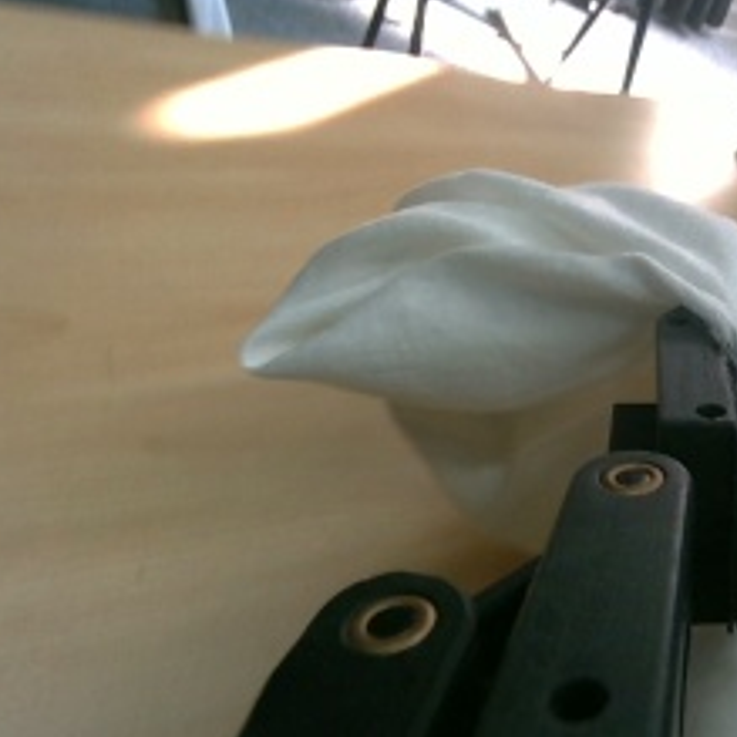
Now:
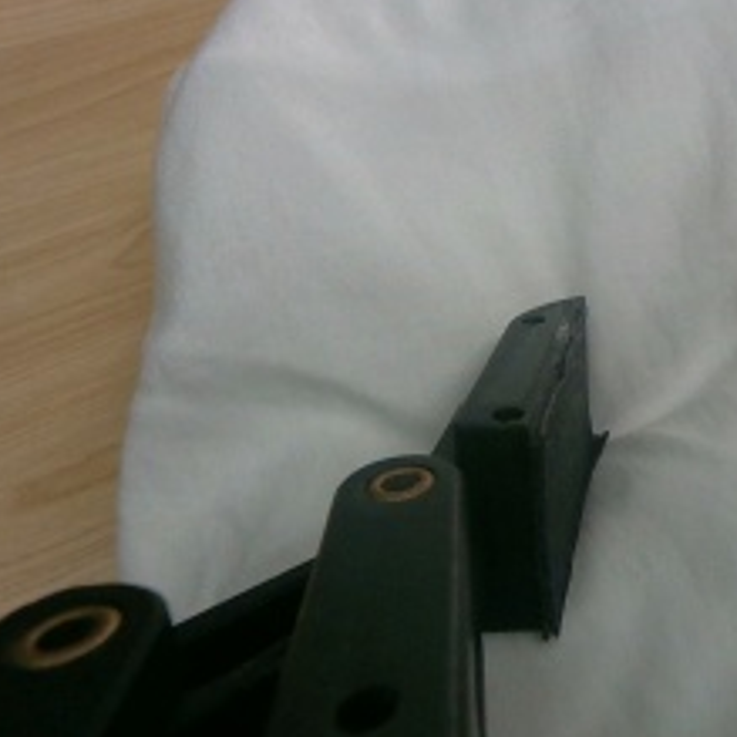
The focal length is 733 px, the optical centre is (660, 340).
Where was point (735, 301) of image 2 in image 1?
out of view
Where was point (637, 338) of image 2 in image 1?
out of view
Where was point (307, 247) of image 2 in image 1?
hidden
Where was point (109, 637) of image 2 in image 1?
on the gripper
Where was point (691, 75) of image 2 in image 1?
out of view
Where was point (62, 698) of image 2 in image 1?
on the gripper
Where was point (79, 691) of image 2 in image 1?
on the gripper
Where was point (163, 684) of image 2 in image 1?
on the gripper
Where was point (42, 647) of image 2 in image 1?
on the gripper
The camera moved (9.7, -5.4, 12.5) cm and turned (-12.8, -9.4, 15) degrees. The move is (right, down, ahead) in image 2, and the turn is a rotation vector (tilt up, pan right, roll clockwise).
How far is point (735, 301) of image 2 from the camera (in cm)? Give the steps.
Same point in image 1: out of view, so can't triangulate
Depth ≈ 15.2 cm
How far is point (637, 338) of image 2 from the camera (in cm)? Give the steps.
Same point in image 1: out of view, so can't triangulate
Depth ≈ 14.4 cm
